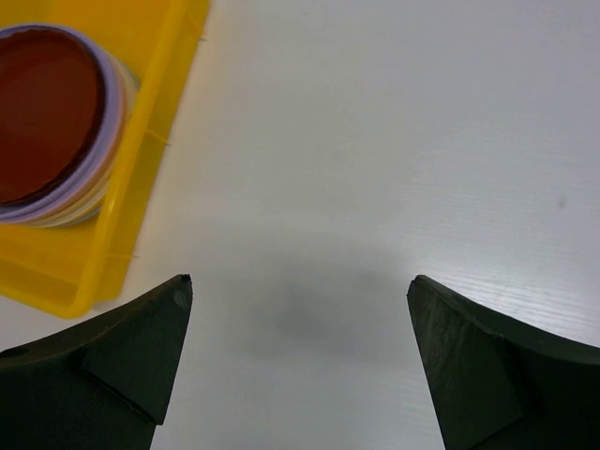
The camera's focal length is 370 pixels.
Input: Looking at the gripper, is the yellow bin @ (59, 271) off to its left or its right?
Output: Relative to the end effector, the yellow bin falls on the left.
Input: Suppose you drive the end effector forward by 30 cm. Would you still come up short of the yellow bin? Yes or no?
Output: no
